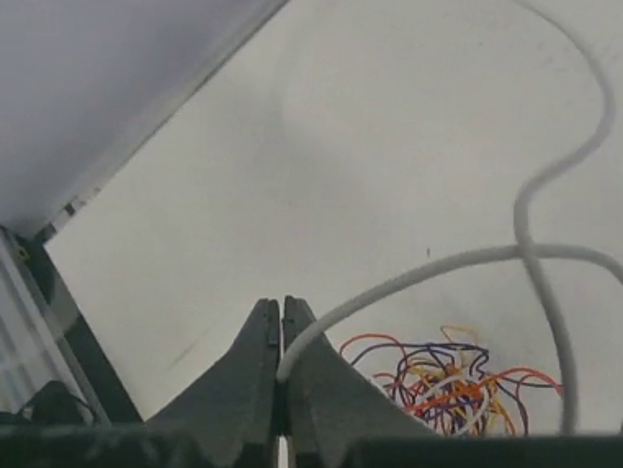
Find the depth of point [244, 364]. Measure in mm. 101 mm from the camera.
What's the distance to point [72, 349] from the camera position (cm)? Roughly 59.7 cm.
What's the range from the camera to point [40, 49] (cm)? The depth is 59.2 cm.
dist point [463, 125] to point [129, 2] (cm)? I get 34.5 cm.
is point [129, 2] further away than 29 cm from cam yes
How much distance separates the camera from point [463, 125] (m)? The depth is 0.523 m.
